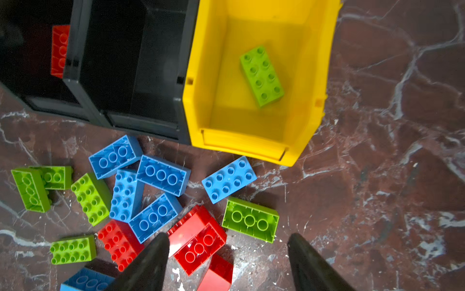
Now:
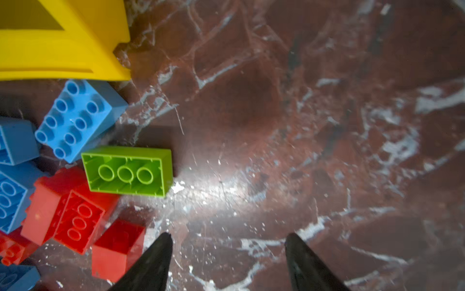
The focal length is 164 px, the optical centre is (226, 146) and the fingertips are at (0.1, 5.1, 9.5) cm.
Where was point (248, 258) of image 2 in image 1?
out of view
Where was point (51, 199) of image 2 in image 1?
[198, 225]
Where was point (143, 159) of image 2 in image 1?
[267, 214]
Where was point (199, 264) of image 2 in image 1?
out of view
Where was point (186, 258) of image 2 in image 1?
out of view
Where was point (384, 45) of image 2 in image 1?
[416, 182]
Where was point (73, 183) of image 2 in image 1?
[208, 218]
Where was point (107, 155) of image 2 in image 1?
[244, 205]
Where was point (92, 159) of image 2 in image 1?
[232, 205]
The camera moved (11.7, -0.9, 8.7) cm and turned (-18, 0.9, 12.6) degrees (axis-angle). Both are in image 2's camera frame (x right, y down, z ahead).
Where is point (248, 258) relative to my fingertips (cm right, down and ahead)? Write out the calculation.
In image 1: out of view, so can't triangulate
Estimated depth ≈ 17.7 cm
Right of the camera ≈ 2.3 cm
Down from the camera ≈ 11.3 cm
Offset = (right, down, depth) − fingertips = (2.3, 11.3, 17.7) − (0.1, 5.1, 9.5) = (2.2, 6.2, 8.2) cm
Between the fingers? no
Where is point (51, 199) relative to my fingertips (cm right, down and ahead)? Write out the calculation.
In image 1: (198, 225)
Lens distortion: small
With the camera's turn undone = (198, 225) rotated by (18, -0.9, -12.6) degrees = (209, 173)
Parallax in x = 209 − 51 = 158 px
Pixels from centre = 209 − 226 = -17 px
Depth = (focal length × move right − pixels from centre × move ahead) / parallax = (164 × 11.7 − (-17) × 8.7) / 158 = (1918.8 − (-147.9)) / 158 = 2066.7 / 158 = 13.1 cm
Right of the camera ≈ -14.1 cm
Down from the camera ≈ 4.0 cm
Offset = (right, down, depth) − fingertips = (-14.1, 4.0, 13.1) − (0.1, 5.1, 9.5) = (-14.2, -1.1, 3.6) cm
Between the fingers? no
